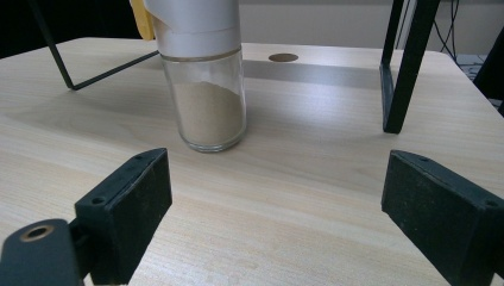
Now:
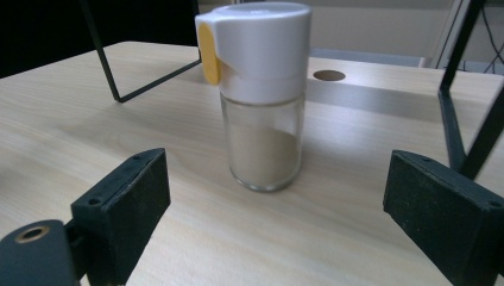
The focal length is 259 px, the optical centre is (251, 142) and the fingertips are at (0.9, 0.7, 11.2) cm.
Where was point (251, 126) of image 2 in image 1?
[190, 82]
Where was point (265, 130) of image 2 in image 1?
[203, 85]
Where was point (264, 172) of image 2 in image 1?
[209, 130]
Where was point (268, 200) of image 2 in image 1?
[216, 159]
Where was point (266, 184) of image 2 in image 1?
[213, 143]
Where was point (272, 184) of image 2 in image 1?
[219, 143]
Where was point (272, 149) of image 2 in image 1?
[213, 105]
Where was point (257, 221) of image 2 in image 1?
[206, 176]
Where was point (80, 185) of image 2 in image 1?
[29, 163]
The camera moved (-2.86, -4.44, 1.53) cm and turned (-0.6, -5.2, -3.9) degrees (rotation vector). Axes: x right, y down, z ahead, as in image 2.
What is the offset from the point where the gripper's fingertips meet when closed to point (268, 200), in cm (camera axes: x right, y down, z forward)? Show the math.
Match in image 1: (216, 159)
Lens distortion: small
Without the rotation = (216, 159) rotated by (0.6, 5.2, 3.9) degrees = (239, 155)
Parallax in y = 155 - 200 = -45 px
Pixels from centre = 155 - 142 = 13 px
Depth = (focal length * move down - pixels from centre * move ahead) / parallax = (259 * (-4.44) - 13 * 1.53) / (-45) = (-1149.96 - 19.89) / (-45) = -1169.85 / (-45) = 26.0 cm
Right of the camera = (x - centre x) * depth / focal length = (268 - 251) * 26.0 / 259 = 1.7 cm
Down from the camera = (y - centre y) * depth / focal length = (200 - 142) * 26.0 / 259 = 5.8 cm
Offset = (right, down, depth) - fingertips = (1.7, 5.8, 26.0) - (0.9, 0.7, 11.2) = (0.8, 5.1, 14.8) cm
If I closed now, would that point be between the fingertips? no
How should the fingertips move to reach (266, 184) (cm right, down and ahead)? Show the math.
Match in image 1: (213, 143)
Lens distortion: small
Without the rotation = (213, 143) rotated by (0.6, 5.2, 3.9) degrees = (237, 139)
Parallax in y = 139 - 184 = -45 px
Pixels from centre = 139 - 142 = -3 px
Depth = (focal length * move down - pixels from centre * move ahead) / parallax = (259 * (-4.44) - (-3) * 1.53) / (-45) = (-1149.96 - (-4.59)) / (-45) = -1145.37 / (-45) = 25.5 cm
Right of the camera = (x - centre x) * depth / focal length = (266 - 251) * 25.5 / 259 = 1.5 cm
Down from the camera = (y - centre y) * depth / focal length = (184 - 142) * 25.5 / 259 = 4.1 cm
Offset = (right, down, depth) - fingertips = (1.5, 4.1, 25.5) - (0.9, 0.7, 11.2) = (0.6, 3.4, 14.3) cm
If I closed now, would that point be between the fingertips? no
